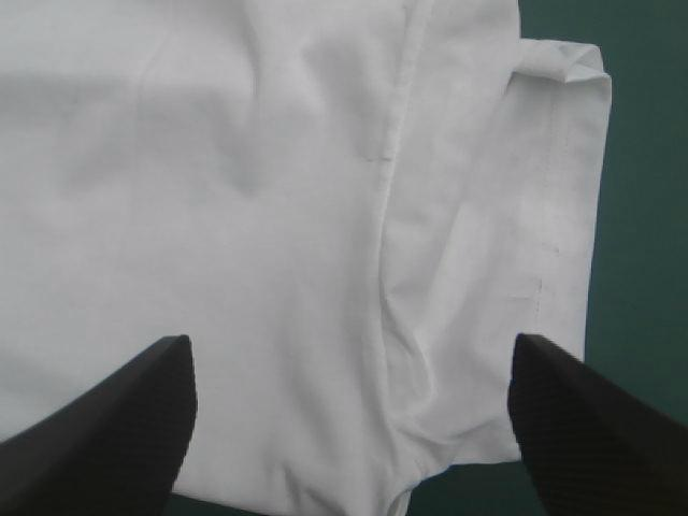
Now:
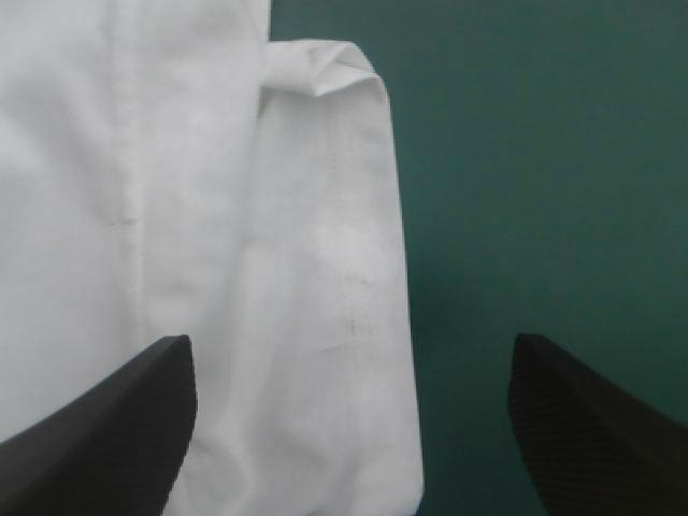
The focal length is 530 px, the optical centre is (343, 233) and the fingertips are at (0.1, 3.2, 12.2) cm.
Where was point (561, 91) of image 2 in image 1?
out of view
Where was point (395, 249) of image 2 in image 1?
[586, 228]
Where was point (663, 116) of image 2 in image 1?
out of view
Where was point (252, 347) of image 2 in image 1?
[452, 283]
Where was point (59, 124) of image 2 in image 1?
[346, 77]
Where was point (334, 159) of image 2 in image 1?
[550, 143]
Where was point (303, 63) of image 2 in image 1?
[558, 55]
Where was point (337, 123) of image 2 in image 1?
[559, 112]
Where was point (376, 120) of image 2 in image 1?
[596, 115]
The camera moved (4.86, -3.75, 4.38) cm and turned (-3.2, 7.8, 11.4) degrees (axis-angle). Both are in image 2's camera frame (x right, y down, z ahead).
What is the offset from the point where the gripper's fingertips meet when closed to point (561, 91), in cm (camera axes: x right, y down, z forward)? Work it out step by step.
Match in image 1: out of view, so can't triangulate
Depth: about 19.0 cm
Right of the camera = (x - centre x) * depth / focal length = (561 - 343) * 19.0 / 530 = 7.8 cm
Down from the camera = (y - centre y) * depth / focal length = (91 - 233) * 19.0 / 530 = -5.1 cm
From the fingertips = (right, down, depth) - fingertips = (7.8, -5.1, 19.0) - (0.1, 3.2, 12.2) = (7.7, -8.3, 6.8) cm
Between the fingers? no
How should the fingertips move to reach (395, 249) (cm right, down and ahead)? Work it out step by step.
Match in image 1: (586, 228)
Lens distortion: small
Without the rotation = (586, 228) rotated by (3.2, -7.8, -11.4) degrees = (496, 161)
Parallax in x = 496 - 395 = 101 px
Pixels from centre = 496 - 343 = 153 px
Depth = (focal length * move right - pixels from centre * move ahead) / parallax = (530 * 4.86 - 153 * 4.38) / 101 = (2575.8 - 670.14) / 101 = 1905.66 / 101 = 18.9 cm
Right of the camera = (x - centre x) * depth / focal length = (395 - 343) * 18.9 / 530 = 1.9 cm
Down from the camera = (y - centre y) * depth / focal length = (249 - 233) * 18.9 / 530 = 0.6 cm
From the fingertips = (right, down, depth) - fingertips = (1.9, 0.6, 18.9) - (0.1, 3.2, 12.2) = (1.8, -2.6, 6.7) cm
Between the fingers? no
